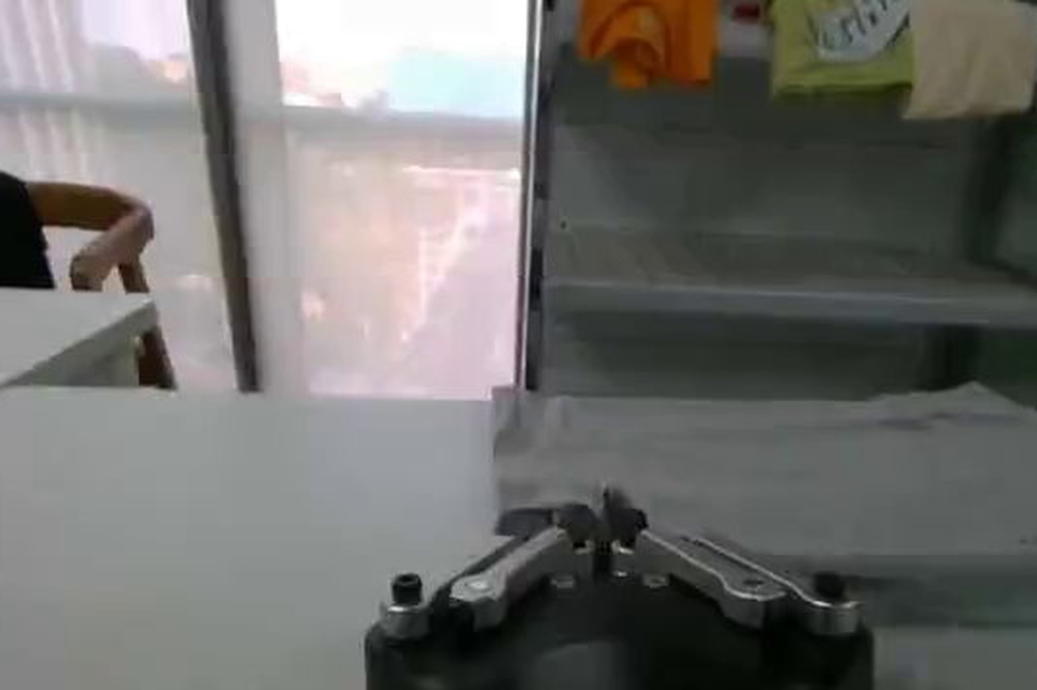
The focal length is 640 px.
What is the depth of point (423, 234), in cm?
151.5
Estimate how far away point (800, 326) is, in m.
1.367
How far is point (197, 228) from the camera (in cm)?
152.8
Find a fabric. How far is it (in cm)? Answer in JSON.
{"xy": [648, 35], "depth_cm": 82.3}
